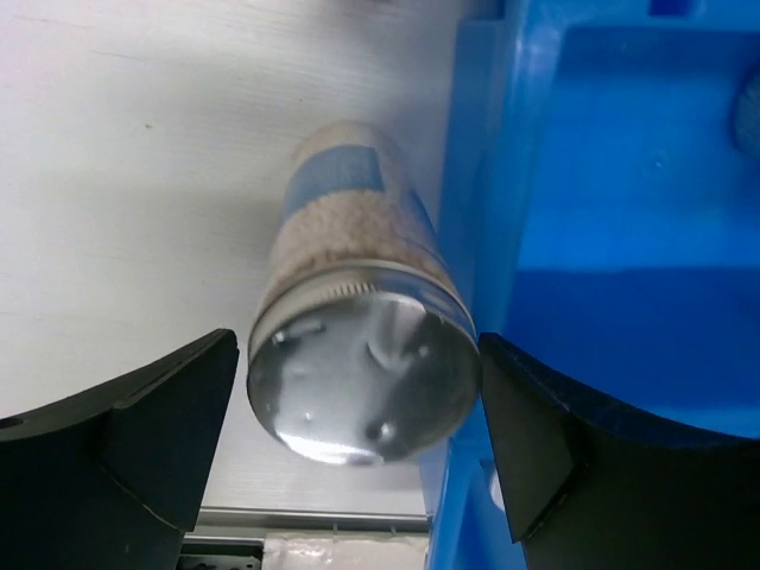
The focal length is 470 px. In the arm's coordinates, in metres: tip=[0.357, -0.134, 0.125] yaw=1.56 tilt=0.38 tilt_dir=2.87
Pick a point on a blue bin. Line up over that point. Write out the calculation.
Blue bin: pixel (600, 225)
Where the gripper would land: (354, 341)
Error right in the image ≈ 0.143 m
Error up in the image ≈ -0.007 m, ignoring height (the point only appears above the landing spot because of the viewpoint)
Image right, in the arm's axes = (cos(yaw), sin(yaw)) = (cos(1.56), sin(1.56)) = (0.011, 1.000)
Image up, in the arm's axes = (-sin(yaw), cos(yaw)) = (-1.000, 0.011)
Move = error right × image right + error up × image up = 0.143 × (0.011, 1.000) + (-0.007) × (-1.000, 0.011) = (0.009, 0.143) m
Goal = tip + move = (0.357, -0.134) + (0.009, 0.143) = (0.366, 0.009) m
Length of the move = √(0.009² + 0.143²) = 0.143 m
Already lined up (within 0.02 m)? 0.143 ≥ 0.02, so no
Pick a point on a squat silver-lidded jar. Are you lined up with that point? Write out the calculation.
Squat silver-lidded jar: pixel (365, 361)
Where the gripper would land: (354, 341)
Error right in the image ≈ 0.001 m
Error up in the image ≈ 0.019 m, ignoring height (the point only appears below the landing spot because of the viewpoint)
Image right, in the arm's axes = (cos(yaw), sin(yaw)) = (cos(1.56), sin(1.56)) = (0.011, 1.000)
Image up, in the arm's axes = (-sin(yaw), cos(yaw)) = (-1.000, 0.011)
Move = error right × image right + error up × image up = 0.001 × (0.011, 1.000) + 0.019 × (-1.000, 0.011) = (-0.019, 0.001) m
Goal = tip + move = (0.357, -0.134) + (-0.019, 0.001) = (0.338, -0.133) m
Length of the move = √((-0.019)² + 0.001²) = 0.019 m
Lined up (within 0.02 m)? 0.019 < 0.02, so yes
